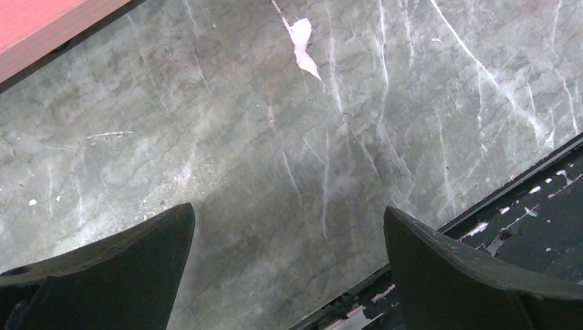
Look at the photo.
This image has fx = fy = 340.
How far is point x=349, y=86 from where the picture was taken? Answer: Estimated at 17.7 cm.
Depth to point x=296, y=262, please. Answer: 16.9 cm or so.
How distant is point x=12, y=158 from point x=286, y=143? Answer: They're about 12.9 cm apart.
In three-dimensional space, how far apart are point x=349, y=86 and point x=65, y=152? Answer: About 14.4 cm.
